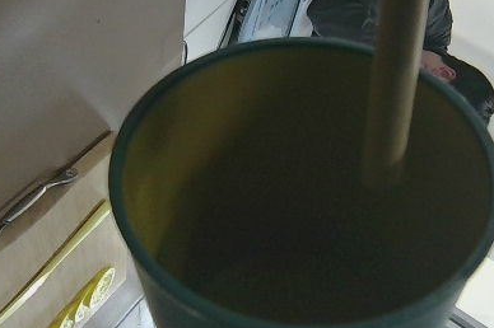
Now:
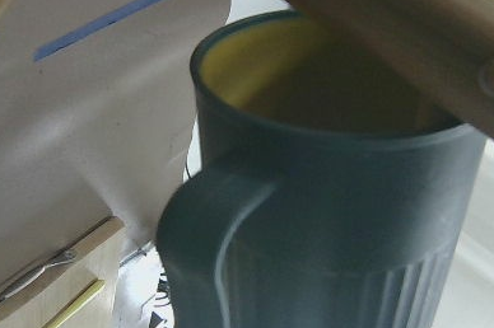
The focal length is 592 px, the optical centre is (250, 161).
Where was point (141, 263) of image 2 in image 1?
hidden
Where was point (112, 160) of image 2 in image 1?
[100, 65]
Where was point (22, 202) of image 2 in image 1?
[7, 113]
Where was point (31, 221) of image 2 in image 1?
[21, 136]
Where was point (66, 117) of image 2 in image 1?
[39, 11]
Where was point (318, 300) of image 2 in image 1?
moved
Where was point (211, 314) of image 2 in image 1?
moved
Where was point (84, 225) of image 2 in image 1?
[81, 141]
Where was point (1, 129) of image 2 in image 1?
out of view
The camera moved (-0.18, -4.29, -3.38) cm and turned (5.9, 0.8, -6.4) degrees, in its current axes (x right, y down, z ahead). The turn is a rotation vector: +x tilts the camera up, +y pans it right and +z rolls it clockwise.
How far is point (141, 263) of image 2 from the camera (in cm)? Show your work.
Same point in image 1: hidden, so can't triangulate
Depth ≈ 78.3 cm
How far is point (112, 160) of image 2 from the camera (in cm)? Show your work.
Same point in image 1: (100, 65)
Lens distortion: small
Without the rotation = (100, 65) rotated by (-5.9, -0.8, 6.4) degrees = (101, 110)
Parallax in y = 110 - 160 = -50 px
Pixels from centre = 110 - 161 = -51 px
Depth = (focal length × move down - pixels from centre × move ahead) / parallax = (592 × (-4.29) - (-51) × (-3.38)) / (-50) = (-2539.68 - 172.38) / (-50) = -2712.06 / (-50) = 54.2 cm
